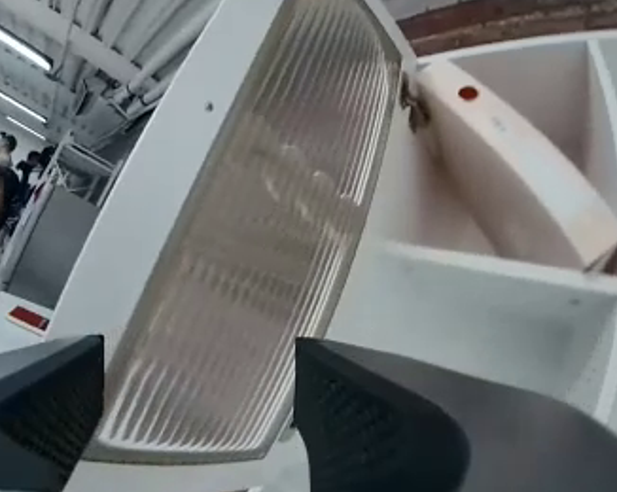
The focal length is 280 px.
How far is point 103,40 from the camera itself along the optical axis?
1.73 meters

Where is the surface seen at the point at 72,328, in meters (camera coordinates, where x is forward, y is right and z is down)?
(0.131, -0.133, 0.056)

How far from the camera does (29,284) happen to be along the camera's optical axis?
1.40m

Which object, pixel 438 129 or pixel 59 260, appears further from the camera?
pixel 59 260

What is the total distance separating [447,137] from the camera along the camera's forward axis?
0.45 m

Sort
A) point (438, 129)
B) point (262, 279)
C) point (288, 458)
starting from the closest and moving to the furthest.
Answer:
point (262, 279)
point (288, 458)
point (438, 129)

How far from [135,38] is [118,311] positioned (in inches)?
104.18

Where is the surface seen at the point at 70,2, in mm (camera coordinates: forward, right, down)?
(1256, -1757, -1986)

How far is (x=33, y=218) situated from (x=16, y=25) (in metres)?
2.23

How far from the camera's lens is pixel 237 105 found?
0.627ft

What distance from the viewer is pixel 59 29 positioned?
1.38 meters

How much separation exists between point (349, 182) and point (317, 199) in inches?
2.27

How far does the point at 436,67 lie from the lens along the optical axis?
40.5cm

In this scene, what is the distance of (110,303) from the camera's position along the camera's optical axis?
0.14 meters

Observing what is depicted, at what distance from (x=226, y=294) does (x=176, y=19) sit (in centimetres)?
219.2

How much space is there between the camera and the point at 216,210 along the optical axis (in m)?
0.19

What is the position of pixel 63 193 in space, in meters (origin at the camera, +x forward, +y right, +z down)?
(1.490, -1.684, -0.329)

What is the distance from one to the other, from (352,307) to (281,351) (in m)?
0.11

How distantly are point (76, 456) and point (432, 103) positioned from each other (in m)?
0.52

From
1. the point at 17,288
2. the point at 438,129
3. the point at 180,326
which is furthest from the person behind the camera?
the point at 17,288

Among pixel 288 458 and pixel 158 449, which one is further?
pixel 288 458

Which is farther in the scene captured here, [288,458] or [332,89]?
[288,458]

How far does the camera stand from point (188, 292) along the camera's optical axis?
0.615ft
